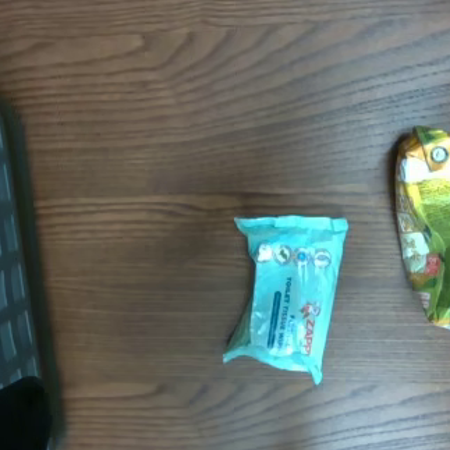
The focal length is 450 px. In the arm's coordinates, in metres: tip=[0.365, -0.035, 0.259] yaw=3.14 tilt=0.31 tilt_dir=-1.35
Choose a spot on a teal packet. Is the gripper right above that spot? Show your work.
Teal packet: pixel (296, 243)
Spot straight below the gripper: (302, 238)
Error right in the image ≈ -0.004 m
Error up in the image ≈ -0.003 m
Image right, in the arm's axes = (cos(yaw), sin(yaw)) = (cos(3.14), sin(3.14)) = (-1.000, 0.002)
Image up, in the arm's axes = (-sin(yaw), cos(yaw)) = (-0.002, -1.000)
Move = error right × image right + error up × image up = -0.004 × (-1.000, 0.002) + (-0.003) × (-0.002, -1.000) = (0.004, 0.003) m
New position = tip + move = (0.365, -0.035) + (0.004, 0.003) = (0.369, -0.032) m
Distance to move = √(0.004² + 0.003²) = 0.005 m
Lined up (within 0.02 m)? 0.005 < 0.02, so yes
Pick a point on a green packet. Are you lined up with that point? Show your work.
Green packet: pixel (440, 181)
Spot straight below the gripper: (302, 238)
Error right in the image ≈ 0.090 m
Error up in the image ≈ 0.044 m
Image right, in the arm's axes = (cos(yaw), sin(yaw)) = (cos(3.14), sin(3.14)) = (-1.000, 0.002)
Image up, in the arm's axes = (-sin(yaw), cos(yaw)) = (-0.002, -1.000)
Move = error right × image right + error up × image up = 0.090 × (-1.000, 0.002) + 0.044 × (-0.002, -1.000) = (-0.090, -0.044) m
New position = tip + move = (0.365, -0.035) + (-0.090, -0.044) = (0.275, -0.079) m
Distance to move = √((-0.090)² + (-0.044)²) = 0.100 m
Lined up (within 0.02 m)? 0.100 ≥ 0.02, so no
